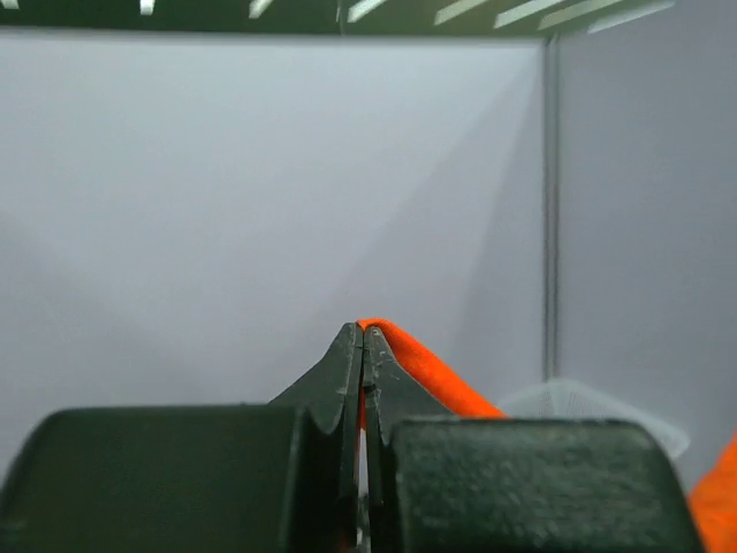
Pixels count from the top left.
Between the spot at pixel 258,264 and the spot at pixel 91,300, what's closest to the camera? the spot at pixel 91,300
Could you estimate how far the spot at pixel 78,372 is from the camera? 26.9 inches
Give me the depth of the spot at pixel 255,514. 1.4 inches
